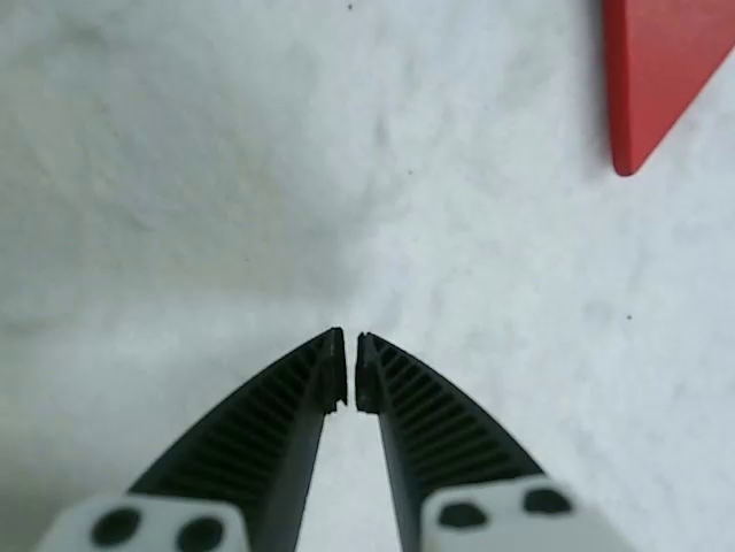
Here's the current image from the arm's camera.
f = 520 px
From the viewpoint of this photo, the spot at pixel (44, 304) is 0.142 metres away.
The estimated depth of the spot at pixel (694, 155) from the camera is 0.134 metres.
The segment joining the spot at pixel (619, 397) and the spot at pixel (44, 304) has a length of 0.164 metres.
